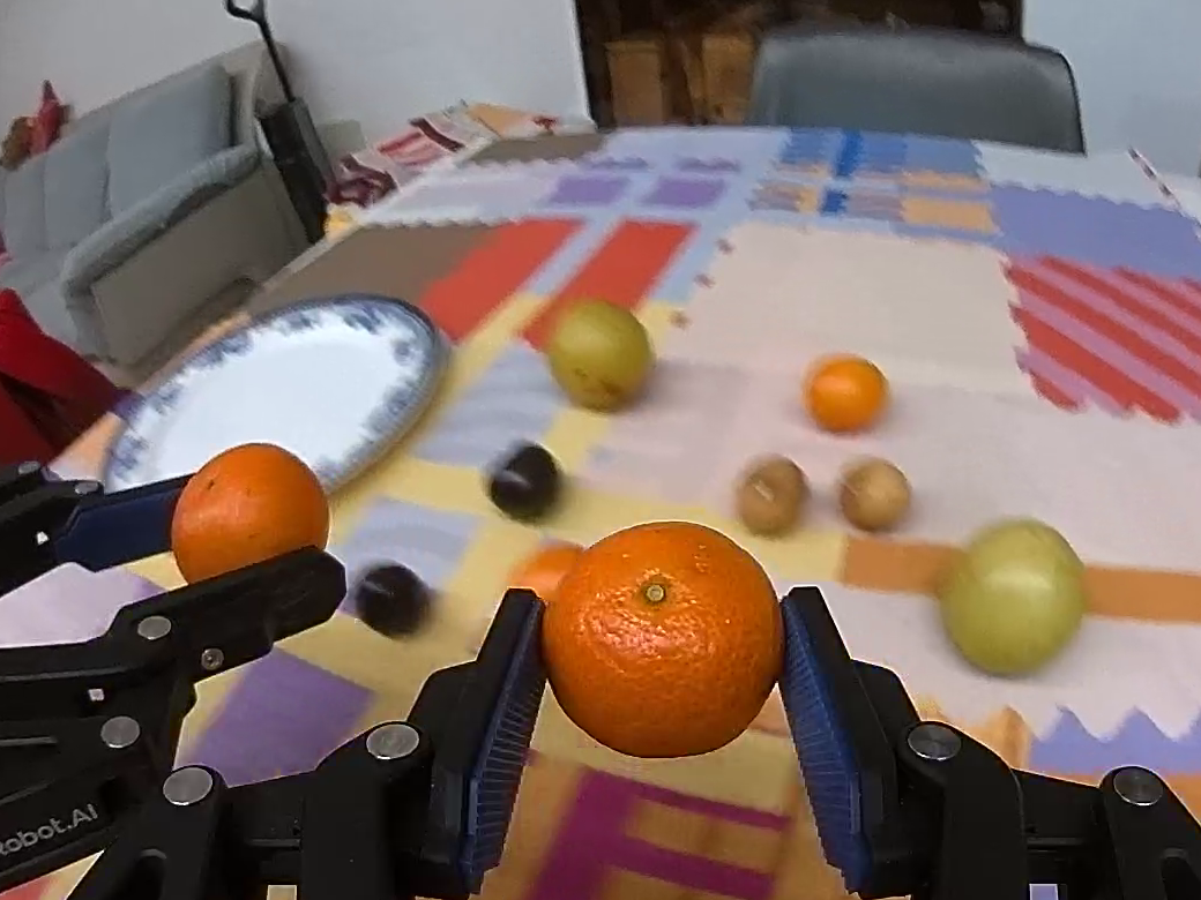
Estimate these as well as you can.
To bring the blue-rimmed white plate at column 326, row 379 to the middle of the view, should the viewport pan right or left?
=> Left.
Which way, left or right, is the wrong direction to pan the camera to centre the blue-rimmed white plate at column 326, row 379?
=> Right.
